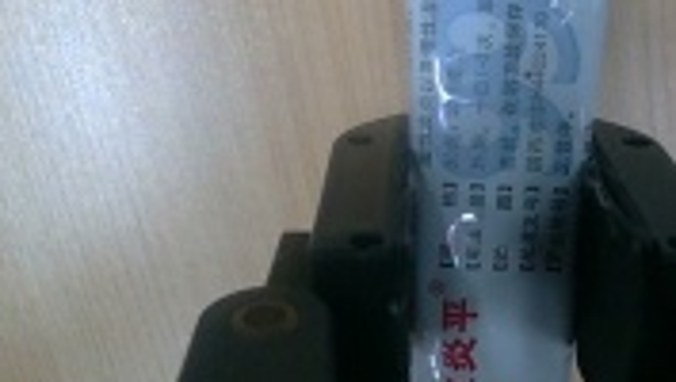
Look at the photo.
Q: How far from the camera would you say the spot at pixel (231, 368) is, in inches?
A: Looks like 2.7 in.
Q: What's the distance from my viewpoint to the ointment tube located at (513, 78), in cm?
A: About 8.4 cm.
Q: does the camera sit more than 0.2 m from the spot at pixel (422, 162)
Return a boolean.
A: False
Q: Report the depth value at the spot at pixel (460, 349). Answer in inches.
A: Approximately 3.8 in.
